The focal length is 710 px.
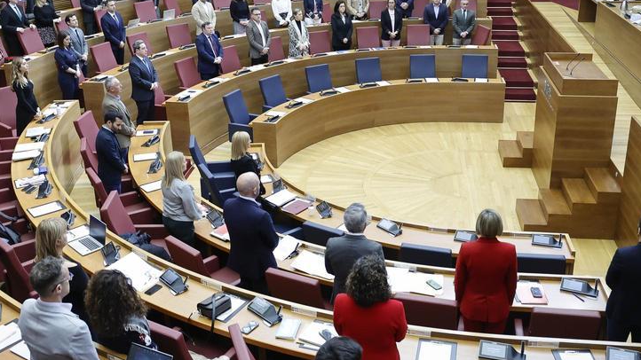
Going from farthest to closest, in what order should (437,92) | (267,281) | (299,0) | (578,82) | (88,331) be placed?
(299,0)
(437,92)
(578,82)
(267,281)
(88,331)

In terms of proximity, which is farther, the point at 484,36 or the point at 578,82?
the point at 484,36

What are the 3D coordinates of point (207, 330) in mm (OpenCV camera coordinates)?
(-749, 988, 4688)

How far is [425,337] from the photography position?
444cm

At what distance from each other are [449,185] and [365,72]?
3011 millimetres

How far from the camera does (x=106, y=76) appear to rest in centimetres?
959

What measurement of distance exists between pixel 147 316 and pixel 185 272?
396 mm

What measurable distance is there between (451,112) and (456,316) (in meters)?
6.99

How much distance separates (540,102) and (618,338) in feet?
15.8

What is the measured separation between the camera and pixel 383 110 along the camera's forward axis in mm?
11251

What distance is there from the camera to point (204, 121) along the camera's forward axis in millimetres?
9852

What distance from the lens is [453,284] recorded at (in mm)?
5174

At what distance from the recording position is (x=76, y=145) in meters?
8.90

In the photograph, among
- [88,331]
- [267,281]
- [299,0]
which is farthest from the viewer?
[299,0]

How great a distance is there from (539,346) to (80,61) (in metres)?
7.96

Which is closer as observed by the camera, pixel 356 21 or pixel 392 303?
pixel 392 303

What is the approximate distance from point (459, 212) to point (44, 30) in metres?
7.10

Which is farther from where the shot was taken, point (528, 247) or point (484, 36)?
point (484, 36)

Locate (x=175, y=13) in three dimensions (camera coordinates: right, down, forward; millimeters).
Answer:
(-2616, -2998, 12453)

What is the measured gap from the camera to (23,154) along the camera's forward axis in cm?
719

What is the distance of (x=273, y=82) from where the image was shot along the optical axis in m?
10.3

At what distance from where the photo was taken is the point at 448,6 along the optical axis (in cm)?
1243

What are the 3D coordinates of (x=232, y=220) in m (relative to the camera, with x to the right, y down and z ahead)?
(-0.63, 0.29, 5.06)
